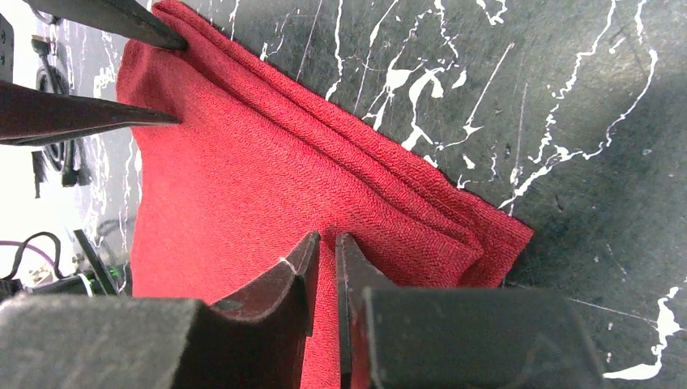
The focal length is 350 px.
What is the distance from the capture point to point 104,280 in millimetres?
423

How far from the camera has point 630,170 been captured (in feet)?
0.29

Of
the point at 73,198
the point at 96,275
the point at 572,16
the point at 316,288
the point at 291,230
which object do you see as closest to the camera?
the point at 572,16

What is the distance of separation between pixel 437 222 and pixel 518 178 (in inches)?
1.15

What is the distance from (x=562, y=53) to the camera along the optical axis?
0.09 meters

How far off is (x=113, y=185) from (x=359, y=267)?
1.128ft

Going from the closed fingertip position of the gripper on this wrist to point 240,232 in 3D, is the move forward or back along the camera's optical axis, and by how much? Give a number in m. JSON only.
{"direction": "forward", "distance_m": 0.050}

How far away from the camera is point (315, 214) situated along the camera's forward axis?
0.511ft

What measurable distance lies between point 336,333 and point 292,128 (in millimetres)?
93

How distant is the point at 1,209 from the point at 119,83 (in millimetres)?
537

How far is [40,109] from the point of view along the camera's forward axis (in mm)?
137

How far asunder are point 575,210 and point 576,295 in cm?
2.5

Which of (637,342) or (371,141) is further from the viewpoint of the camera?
(371,141)

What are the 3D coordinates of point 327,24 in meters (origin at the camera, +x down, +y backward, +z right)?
(-0.072, -0.145, -0.007)

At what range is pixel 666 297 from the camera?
8.8 centimetres

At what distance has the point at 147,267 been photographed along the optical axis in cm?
30.4

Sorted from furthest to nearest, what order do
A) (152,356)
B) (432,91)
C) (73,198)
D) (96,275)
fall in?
(73,198) > (96,275) > (432,91) > (152,356)

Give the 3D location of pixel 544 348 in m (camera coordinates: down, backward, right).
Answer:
(0.013, -0.031, 0.018)

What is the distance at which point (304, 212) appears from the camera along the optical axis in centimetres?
16.1

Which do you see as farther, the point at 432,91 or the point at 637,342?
the point at 432,91

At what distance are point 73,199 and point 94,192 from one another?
10.4 cm

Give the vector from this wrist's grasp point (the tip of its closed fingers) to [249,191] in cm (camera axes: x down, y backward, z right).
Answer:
(-2.1, -3.7, -4.3)

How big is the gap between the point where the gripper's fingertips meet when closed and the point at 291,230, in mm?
27

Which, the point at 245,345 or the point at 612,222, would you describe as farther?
the point at 612,222

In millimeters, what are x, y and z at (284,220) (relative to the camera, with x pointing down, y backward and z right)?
(11, -171, -29)

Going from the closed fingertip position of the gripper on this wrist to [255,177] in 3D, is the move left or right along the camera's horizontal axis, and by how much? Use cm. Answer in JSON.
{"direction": "left", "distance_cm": 3.8}

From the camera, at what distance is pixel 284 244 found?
0.17 meters
